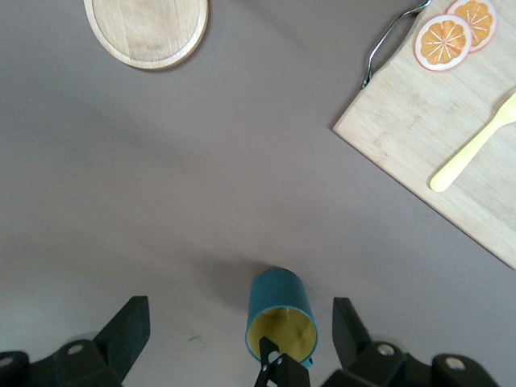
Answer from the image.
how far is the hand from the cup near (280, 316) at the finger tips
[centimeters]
roughly 24 cm

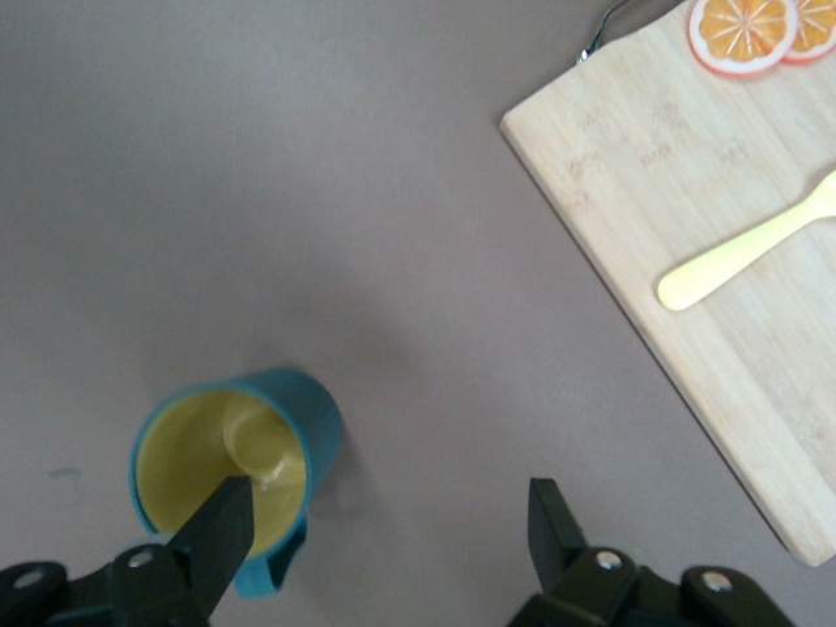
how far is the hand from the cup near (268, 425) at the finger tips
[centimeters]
roughly 17 cm

